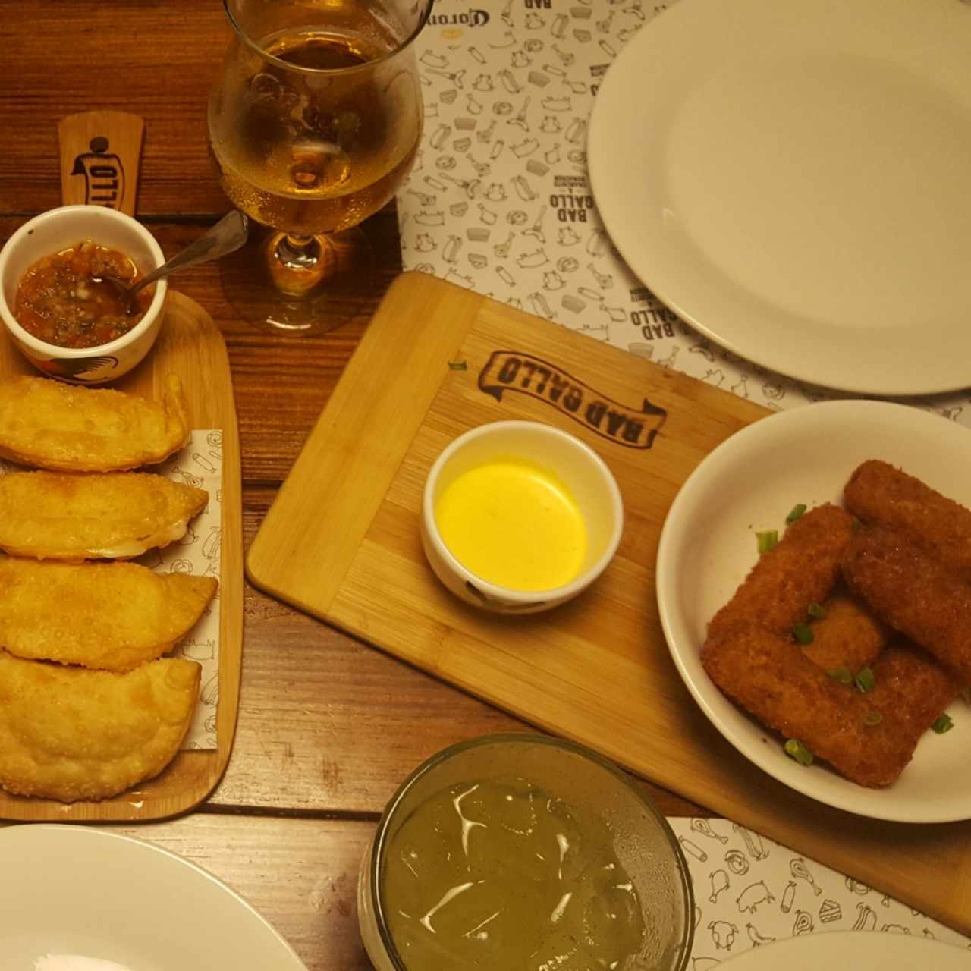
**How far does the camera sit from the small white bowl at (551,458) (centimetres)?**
59.7cm.

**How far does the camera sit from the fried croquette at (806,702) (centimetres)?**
56.6cm.

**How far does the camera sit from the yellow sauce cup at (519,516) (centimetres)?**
59.9cm.

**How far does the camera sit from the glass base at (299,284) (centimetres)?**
64.6cm.

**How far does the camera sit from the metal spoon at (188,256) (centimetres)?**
60.1cm.

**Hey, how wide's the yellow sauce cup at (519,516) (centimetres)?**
7.5cm.

